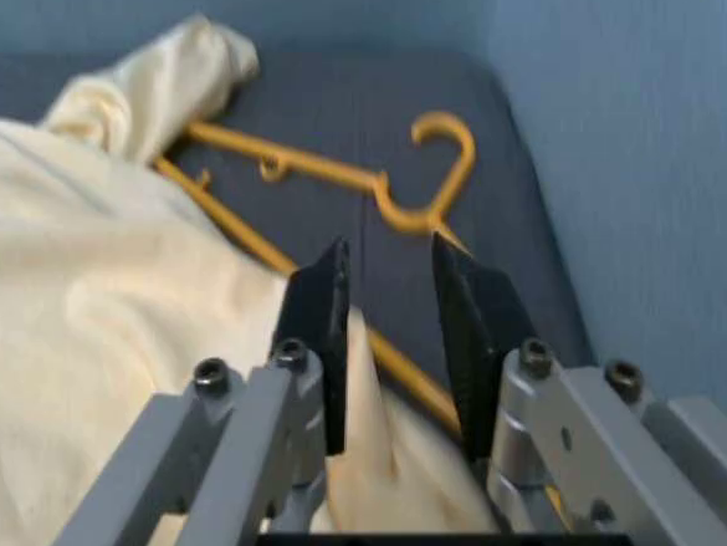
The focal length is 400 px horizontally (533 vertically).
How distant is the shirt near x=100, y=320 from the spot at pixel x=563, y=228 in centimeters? 33.9 centimeters
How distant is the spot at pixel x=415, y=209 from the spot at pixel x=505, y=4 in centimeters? 24.6 centimeters
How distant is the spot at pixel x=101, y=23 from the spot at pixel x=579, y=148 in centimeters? 56.6 centimeters
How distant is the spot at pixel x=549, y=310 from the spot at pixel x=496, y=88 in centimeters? 25.2 centimeters
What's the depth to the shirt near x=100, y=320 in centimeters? 21.6 centimeters
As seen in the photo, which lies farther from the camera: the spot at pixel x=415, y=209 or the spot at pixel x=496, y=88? the spot at pixel x=496, y=88
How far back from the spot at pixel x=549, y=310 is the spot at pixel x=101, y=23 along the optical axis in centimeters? 20.6 centimeters
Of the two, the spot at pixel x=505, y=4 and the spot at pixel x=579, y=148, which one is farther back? the spot at pixel x=505, y=4
